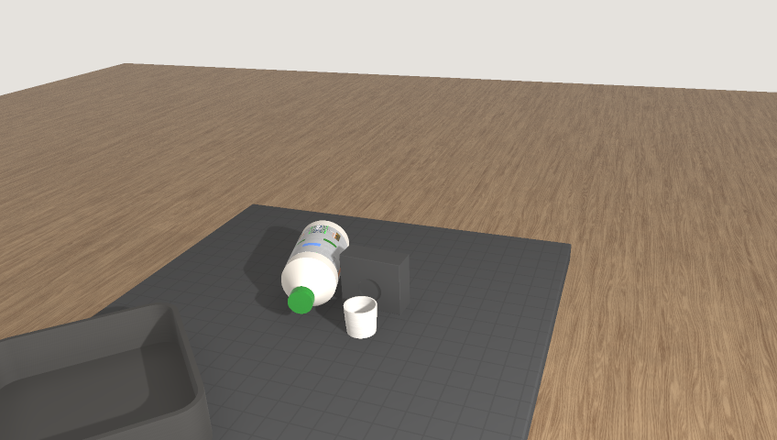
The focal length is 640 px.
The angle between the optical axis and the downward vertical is 66 deg.
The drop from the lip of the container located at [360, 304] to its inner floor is 3.3 cm.
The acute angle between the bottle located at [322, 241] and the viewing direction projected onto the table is 6 deg.
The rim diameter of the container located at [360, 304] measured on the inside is 3.6 cm.
